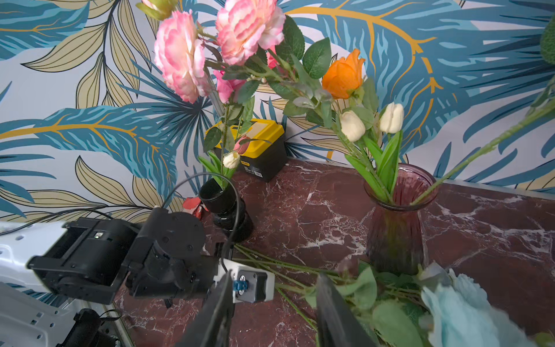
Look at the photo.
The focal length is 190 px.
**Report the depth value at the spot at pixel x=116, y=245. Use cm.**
24

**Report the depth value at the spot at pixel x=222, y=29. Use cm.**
18

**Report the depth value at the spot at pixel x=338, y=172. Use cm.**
69

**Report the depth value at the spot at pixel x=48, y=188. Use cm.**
56

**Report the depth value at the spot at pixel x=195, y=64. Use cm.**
18

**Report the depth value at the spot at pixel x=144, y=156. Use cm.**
74

